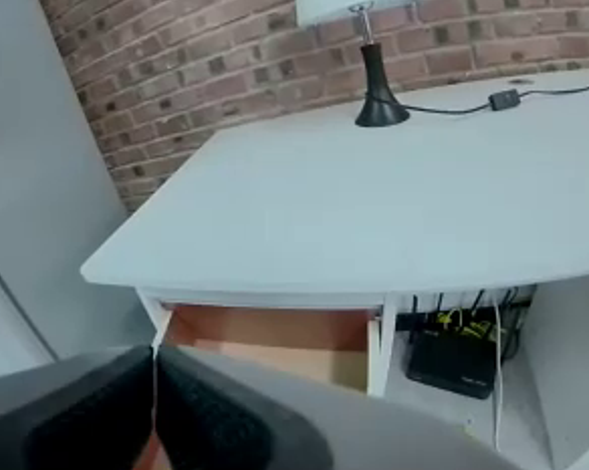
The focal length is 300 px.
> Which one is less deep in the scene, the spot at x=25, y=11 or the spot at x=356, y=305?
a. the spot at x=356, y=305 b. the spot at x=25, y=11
a.
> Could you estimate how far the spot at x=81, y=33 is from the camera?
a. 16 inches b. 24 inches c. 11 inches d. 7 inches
b.
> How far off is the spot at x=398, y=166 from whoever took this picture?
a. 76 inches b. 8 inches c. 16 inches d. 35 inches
c.
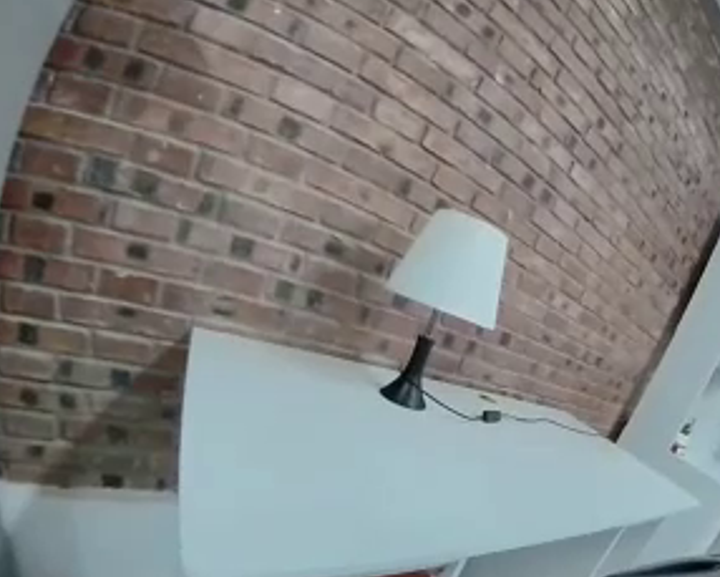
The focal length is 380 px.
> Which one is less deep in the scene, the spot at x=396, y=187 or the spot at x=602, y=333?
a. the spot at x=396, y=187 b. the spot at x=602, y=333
a.
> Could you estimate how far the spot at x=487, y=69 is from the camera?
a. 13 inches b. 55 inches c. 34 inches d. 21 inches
c.
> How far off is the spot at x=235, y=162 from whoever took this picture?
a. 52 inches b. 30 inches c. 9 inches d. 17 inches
b.
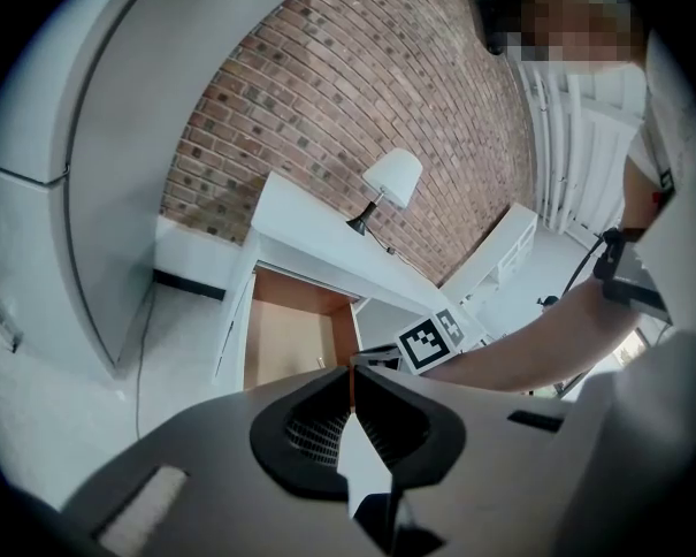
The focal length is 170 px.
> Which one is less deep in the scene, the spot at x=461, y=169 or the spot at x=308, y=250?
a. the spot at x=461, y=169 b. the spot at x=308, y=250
b.
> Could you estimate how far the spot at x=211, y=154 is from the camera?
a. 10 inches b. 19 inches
b.
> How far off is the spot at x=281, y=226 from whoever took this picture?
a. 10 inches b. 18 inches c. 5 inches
a.
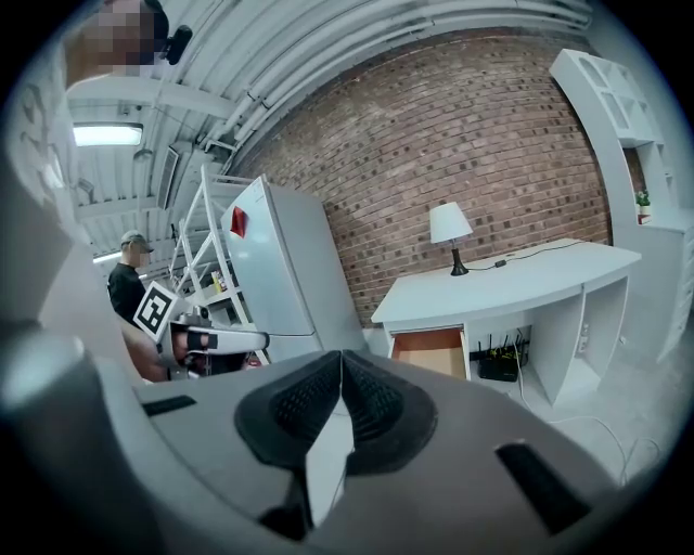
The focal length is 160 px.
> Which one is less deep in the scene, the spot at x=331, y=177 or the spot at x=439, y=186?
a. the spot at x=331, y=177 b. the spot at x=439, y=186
b.
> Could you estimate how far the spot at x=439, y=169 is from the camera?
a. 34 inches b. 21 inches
a.
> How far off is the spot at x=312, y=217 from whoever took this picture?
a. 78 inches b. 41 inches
b.
